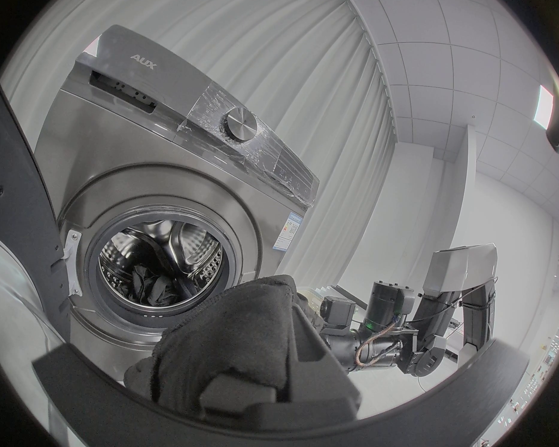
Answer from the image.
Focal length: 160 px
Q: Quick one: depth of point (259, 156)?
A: Looking through the camera, point (259, 156) is about 0.28 metres away.
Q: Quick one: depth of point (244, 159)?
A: Looking through the camera, point (244, 159) is about 0.26 metres away.
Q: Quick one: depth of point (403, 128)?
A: Looking through the camera, point (403, 128) is about 1.93 metres away.
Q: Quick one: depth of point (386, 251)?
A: Looking through the camera, point (386, 251) is about 2.06 metres away.
